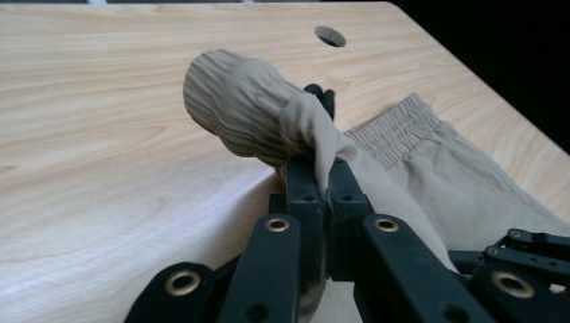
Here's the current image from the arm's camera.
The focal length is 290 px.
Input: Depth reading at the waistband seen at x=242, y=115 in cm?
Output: approximately 11.3 cm
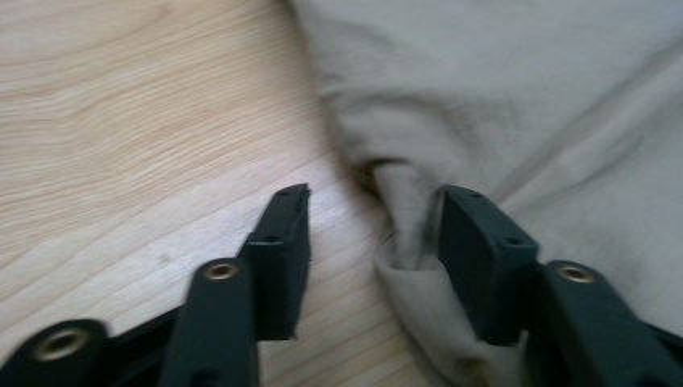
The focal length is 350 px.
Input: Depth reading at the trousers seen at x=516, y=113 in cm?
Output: approximately 12.4 cm
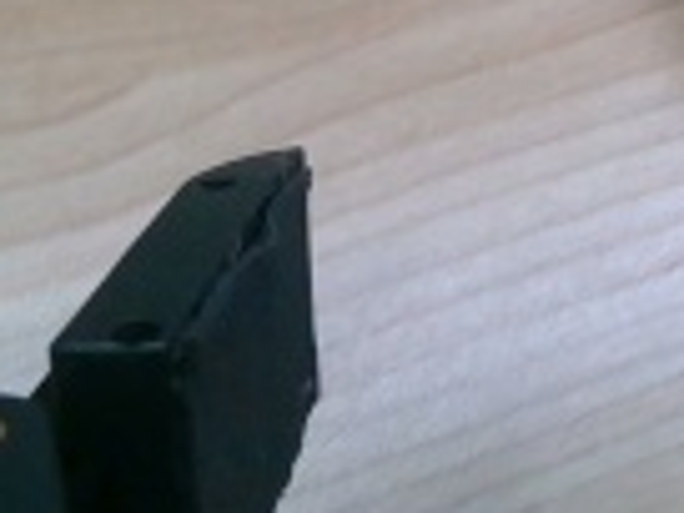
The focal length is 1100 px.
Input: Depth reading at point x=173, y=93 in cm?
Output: approximately 16.6 cm
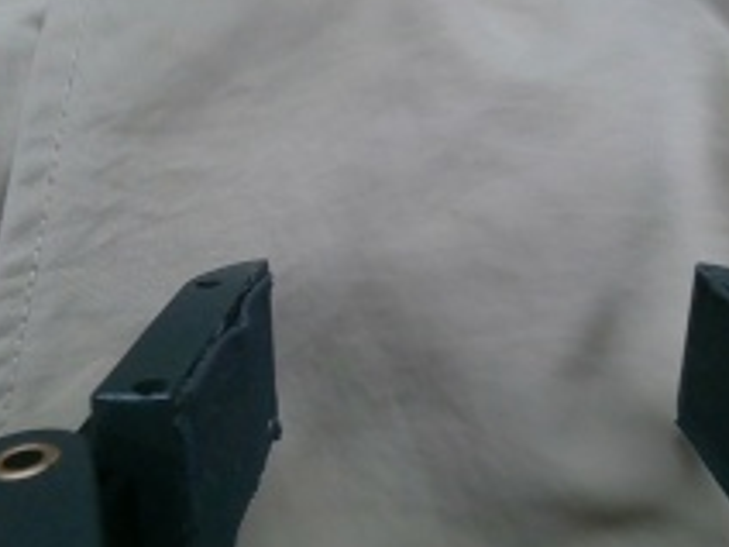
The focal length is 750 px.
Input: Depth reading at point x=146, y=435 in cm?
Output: approximately 6.9 cm
